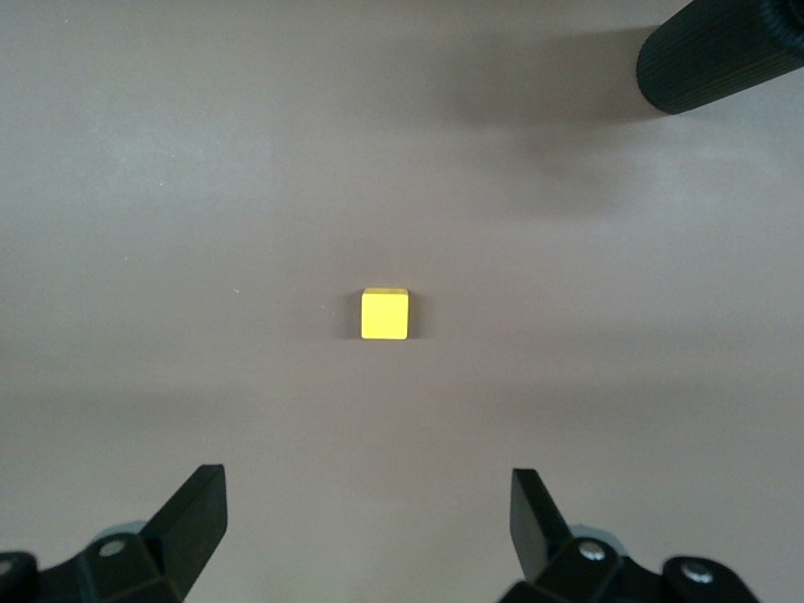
In this picture, how far from the camera is the yellow block at column 385, row 314 (mm)? No need to be exact.
roughly 520 mm

